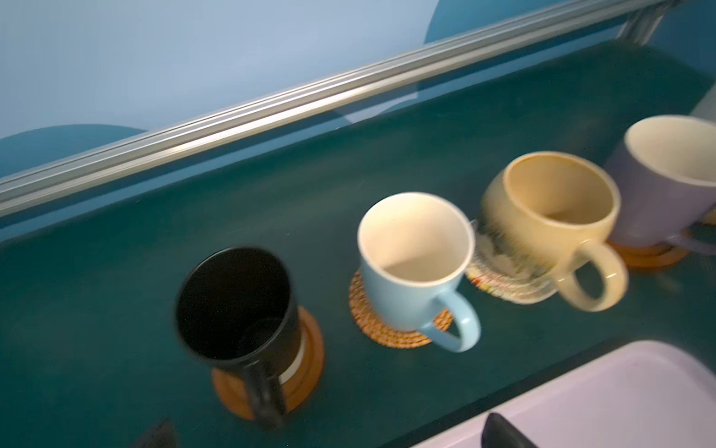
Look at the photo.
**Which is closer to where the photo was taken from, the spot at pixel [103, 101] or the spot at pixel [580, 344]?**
The spot at pixel [580, 344].

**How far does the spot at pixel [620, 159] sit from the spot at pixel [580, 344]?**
161 millimetres.

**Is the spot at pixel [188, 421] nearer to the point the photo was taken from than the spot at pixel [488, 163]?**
Yep.

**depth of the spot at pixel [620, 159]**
311 millimetres.

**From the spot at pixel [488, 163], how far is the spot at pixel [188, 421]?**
445 millimetres.

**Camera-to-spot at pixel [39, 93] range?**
319 millimetres.

